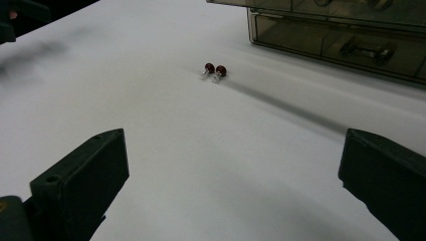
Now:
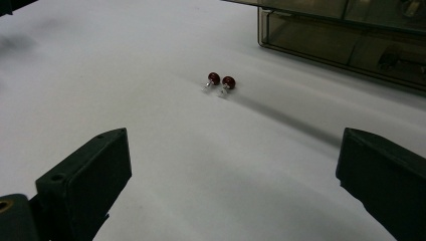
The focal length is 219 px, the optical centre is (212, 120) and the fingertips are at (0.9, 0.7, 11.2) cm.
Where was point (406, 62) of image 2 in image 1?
[363, 50]
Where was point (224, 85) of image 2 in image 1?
[217, 73]
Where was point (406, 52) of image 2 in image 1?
[364, 42]
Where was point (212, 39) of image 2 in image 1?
[212, 39]
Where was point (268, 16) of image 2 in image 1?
[256, 17]
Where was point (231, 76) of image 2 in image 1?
[223, 65]
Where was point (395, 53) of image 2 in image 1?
[352, 42]
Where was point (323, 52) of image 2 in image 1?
[301, 46]
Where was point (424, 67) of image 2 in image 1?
[373, 53]
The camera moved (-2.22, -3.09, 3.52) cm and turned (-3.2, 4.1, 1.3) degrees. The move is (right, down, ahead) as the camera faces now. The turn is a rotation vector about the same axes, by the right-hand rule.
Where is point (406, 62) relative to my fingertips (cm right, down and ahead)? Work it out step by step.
In image 1: (363, 50)
Lens distortion: small
Corrected for the turn = (363, 50) rotated by (3.2, -4.1, -1.3) degrees = (342, 37)
Disparity in x = 342 - 406 = -64 px
Pixels from centre = 342 - 212 = 130 px
Depth = (focal length * move right - pixels from centre * move ahead) / disparity = (219 * (-2.22) - 130 * 3.52) / (-64) = (-486.18 - 457.6) / (-64) = -943.78 / (-64) = 14.7 cm
Right of the camera = (x - centre x) * depth / focal length = (406 - 212) * 14.7 / 219 = 13.0 cm
Down from the camera = (y - centre y) * depth / focal length = (62 - 120) * 14.7 / 219 = -3.9 cm
Offset = (right, down, depth) - fingertips = (13.0, -3.9, 14.7) - (0.9, 0.7, 11.2) = (12.1, -4.6, 3.5) cm
If I closed now, would that point be between the fingertips? no
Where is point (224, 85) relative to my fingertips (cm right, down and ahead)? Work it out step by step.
In image 1: (217, 73)
Lens distortion: small
Corrected for the turn = (217, 73) rotated by (3.2, -4.1, -1.3) degrees = (200, 60)
Disparity in y = 60 - 85 = -25 px
Pixels from centre = 60 - 120 = -60 px
Depth = (focal length * move down - pixels from centre * move ahead) / disparity = (219 * (-3.09) - (-60) * 3.52) / (-25) = (-676.71 - (-211.2)) / (-25) = -465.51 / (-25) = 18.6 cm
Right of the camera = (x - centre x) * depth / focal length = (224 - 212) * 18.6 / 219 = 1.0 cm
Down from the camera = (y - centre y) * depth / focal length = (85 - 120) * 18.6 / 219 = -3.0 cm
Offset = (right, down, depth) - fingertips = (1.0, -3.0, 18.6) - (0.9, 0.7, 11.2) = (0.1, -3.7, 7.4) cm
If I closed now, would that point be between the fingertips? no
